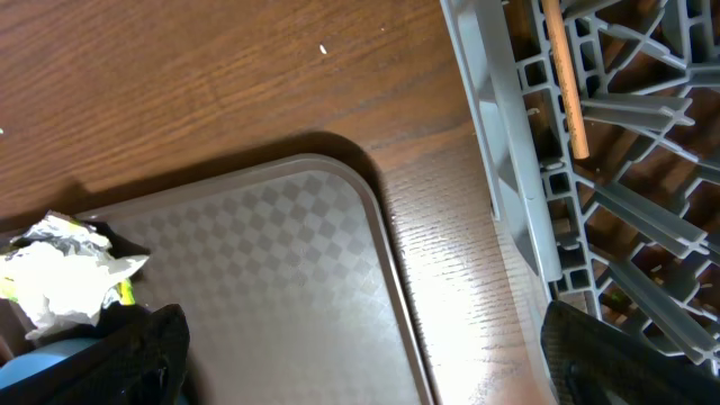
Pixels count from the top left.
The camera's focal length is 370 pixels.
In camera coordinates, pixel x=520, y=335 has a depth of 275 millimeters.
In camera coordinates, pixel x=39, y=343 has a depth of 347 millimeters.
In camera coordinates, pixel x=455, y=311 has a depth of 279 millimeters.
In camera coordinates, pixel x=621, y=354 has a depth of 68 millimeters.
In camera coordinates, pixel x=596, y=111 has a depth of 188 millimeters.
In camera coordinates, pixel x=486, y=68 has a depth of 158 millimeters.
